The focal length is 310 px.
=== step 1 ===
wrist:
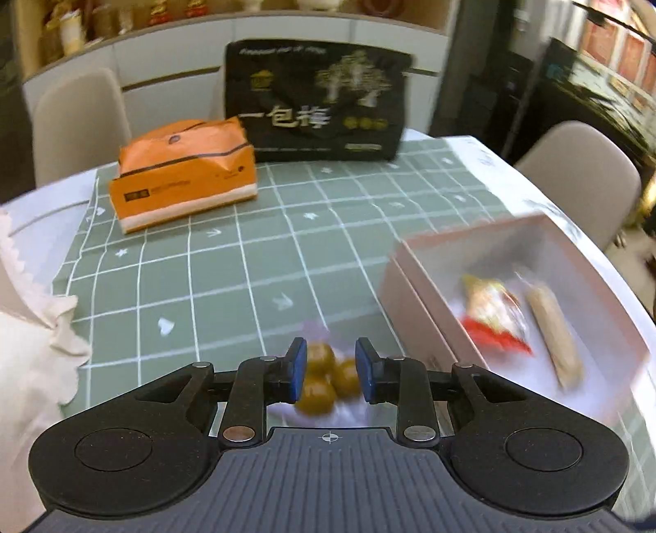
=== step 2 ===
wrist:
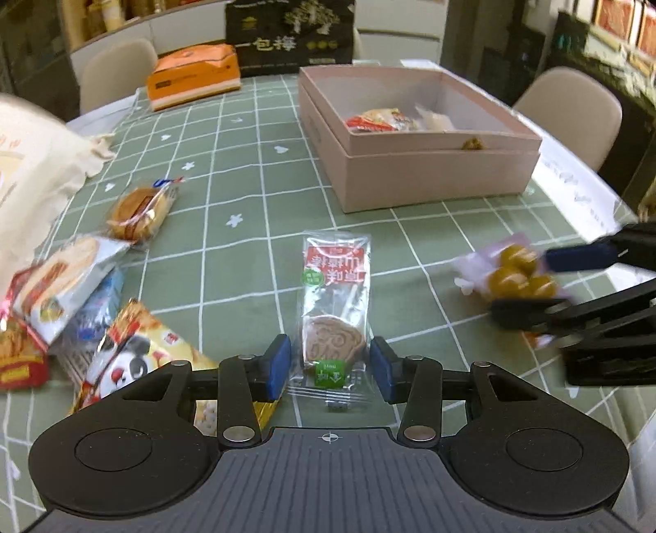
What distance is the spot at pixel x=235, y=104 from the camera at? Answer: 37.9 centimetres
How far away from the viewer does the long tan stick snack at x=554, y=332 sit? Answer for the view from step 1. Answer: 22.4 centimetres
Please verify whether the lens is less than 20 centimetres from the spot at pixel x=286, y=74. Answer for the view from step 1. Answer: no
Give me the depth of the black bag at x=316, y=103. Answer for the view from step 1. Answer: 33.8 centimetres
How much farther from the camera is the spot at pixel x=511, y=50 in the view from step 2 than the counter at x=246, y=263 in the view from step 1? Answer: 122.9 centimetres
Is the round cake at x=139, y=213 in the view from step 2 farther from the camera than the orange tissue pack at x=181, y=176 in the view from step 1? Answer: no
